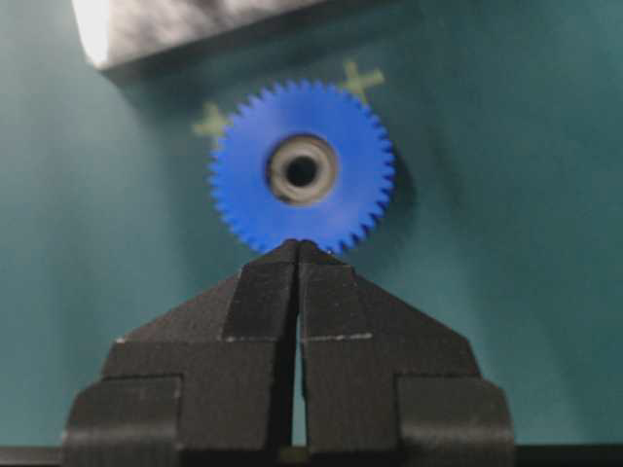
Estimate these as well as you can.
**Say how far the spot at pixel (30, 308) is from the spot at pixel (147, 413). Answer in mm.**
262 mm

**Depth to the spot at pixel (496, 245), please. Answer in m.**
0.289 m

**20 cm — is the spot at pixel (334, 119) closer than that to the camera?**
no

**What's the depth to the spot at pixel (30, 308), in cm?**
31.3 cm

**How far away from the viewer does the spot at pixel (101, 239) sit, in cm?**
31.2 cm

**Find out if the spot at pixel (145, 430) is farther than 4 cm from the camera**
yes

